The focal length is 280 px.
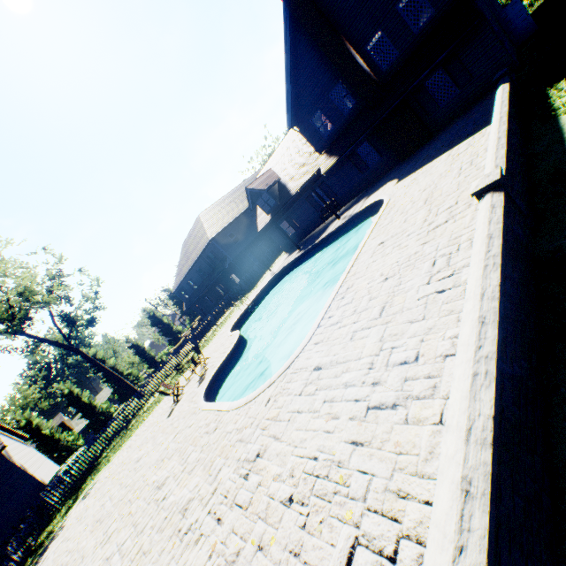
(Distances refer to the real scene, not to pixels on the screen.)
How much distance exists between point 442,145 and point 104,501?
20.8 meters

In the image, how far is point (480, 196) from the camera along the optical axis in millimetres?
4676

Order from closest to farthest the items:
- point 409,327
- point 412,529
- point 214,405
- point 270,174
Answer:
point 412,529, point 409,327, point 214,405, point 270,174

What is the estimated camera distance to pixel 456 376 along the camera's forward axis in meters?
2.55

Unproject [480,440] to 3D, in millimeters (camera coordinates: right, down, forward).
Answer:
(1412, 1128, 2021)

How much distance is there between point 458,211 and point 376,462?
19.7 feet

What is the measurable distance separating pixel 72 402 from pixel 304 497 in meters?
51.2

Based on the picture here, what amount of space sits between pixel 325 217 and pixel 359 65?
10.3 metres

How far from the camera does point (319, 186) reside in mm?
22000

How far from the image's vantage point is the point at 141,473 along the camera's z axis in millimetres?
10266

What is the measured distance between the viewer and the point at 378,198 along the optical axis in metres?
14.5

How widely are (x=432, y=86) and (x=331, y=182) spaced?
815 centimetres

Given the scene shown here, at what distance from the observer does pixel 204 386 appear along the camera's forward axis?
41.5 feet

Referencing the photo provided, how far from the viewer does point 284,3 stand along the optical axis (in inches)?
603

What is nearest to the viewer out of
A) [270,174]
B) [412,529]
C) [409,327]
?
[412,529]

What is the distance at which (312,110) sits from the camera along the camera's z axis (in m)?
18.7

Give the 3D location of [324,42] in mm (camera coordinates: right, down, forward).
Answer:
(2256, -13219, 15523)

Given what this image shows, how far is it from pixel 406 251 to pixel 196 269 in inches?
1430

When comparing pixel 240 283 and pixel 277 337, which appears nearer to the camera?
pixel 277 337

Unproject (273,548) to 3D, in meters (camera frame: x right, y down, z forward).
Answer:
(-0.12, 3.44, 3.66)

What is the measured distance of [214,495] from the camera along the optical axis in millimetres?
5621

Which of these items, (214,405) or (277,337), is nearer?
(214,405)

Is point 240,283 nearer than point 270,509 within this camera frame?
No
